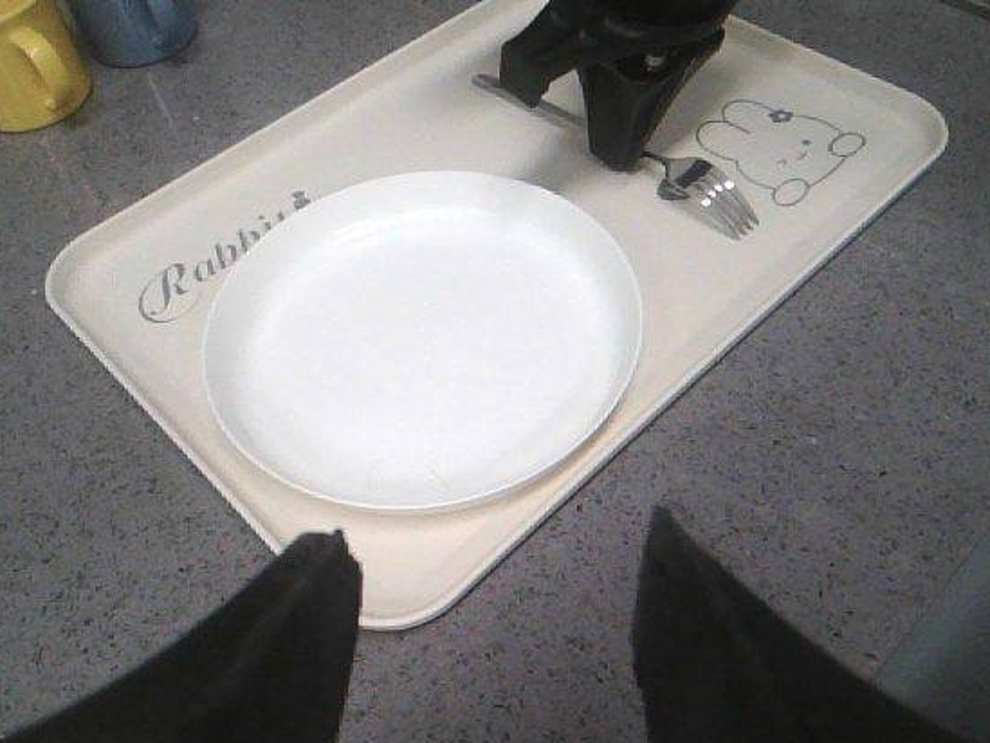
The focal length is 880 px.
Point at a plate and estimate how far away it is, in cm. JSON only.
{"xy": [426, 338], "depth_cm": 38.4}
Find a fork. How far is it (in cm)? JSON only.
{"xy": [695, 181], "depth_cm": 43.0}
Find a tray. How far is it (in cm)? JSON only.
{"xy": [823, 143], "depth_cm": 44.8}
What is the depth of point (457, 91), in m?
0.496
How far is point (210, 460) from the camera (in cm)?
35.4
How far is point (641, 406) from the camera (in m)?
0.357
